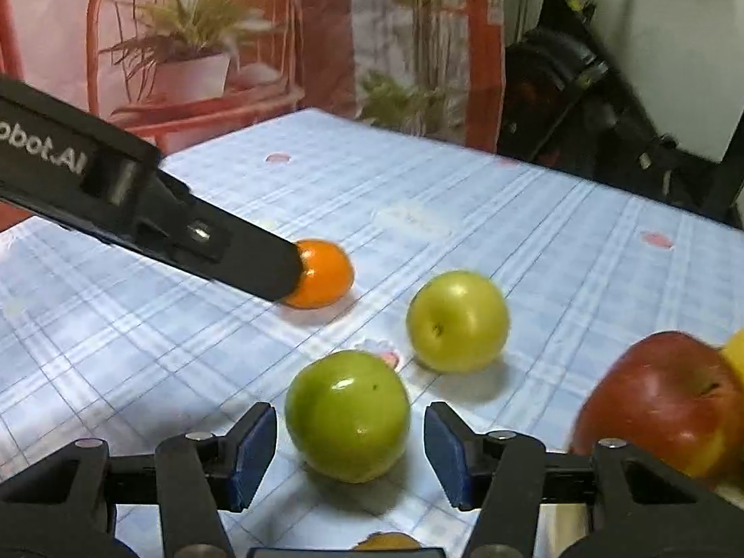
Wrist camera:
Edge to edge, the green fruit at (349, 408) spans 3.7cm.
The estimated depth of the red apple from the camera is 12.2cm.
